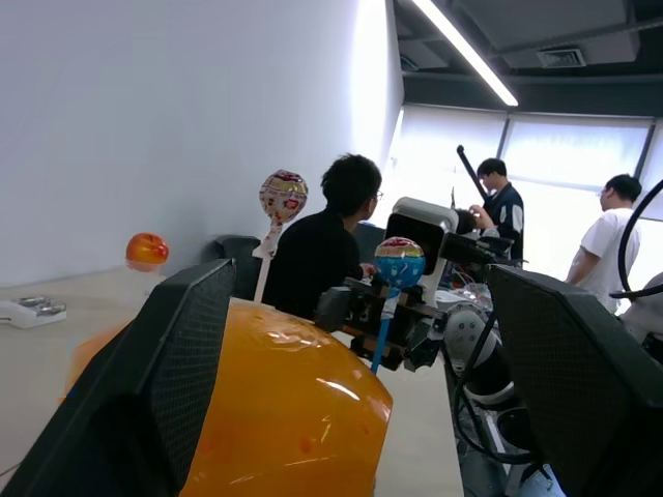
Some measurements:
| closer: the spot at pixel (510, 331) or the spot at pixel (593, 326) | The spot at pixel (593, 326). |
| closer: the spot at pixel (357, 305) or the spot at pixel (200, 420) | The spot at pixel (200, 420). |
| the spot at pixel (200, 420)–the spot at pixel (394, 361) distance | 22.6 cm. |
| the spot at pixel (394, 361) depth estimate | 28.8 cm. |
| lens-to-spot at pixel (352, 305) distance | 28.3 cm. |
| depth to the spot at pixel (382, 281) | 28.3 cm. |
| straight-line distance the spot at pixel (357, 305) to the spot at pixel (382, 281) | 2.4 cm. |
